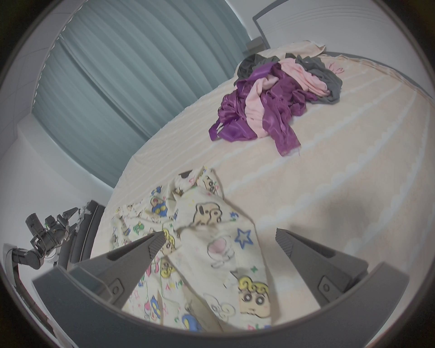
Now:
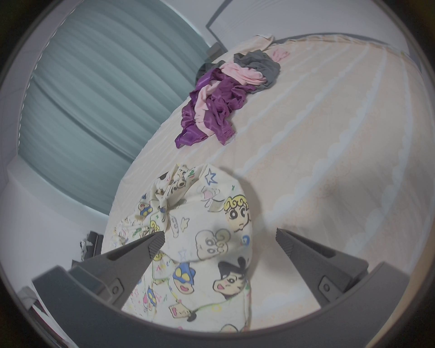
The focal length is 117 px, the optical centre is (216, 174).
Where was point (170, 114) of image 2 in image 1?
[196, 99]
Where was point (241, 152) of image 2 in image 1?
[309, 173]
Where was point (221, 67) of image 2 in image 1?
[279, 63]
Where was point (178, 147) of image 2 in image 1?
[213, 139]
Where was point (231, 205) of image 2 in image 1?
hidden
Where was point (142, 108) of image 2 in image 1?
[168, 87]
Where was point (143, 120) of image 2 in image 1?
[167, 100]
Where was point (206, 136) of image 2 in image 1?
[256, 136]
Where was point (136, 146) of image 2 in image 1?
[154, 125]
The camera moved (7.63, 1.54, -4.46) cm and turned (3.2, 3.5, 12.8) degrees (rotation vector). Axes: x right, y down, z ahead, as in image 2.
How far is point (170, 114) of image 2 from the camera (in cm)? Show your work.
Same point in image 1: (196, 99)
Lens distortion: too large to triangulate
Depth by eye ≈ 128.2 cm
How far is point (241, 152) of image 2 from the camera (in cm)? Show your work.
Same point in image 1: (309, 173)
Lens distortion: too large to triangulate
Depth by eye ≈ 18.8 cm
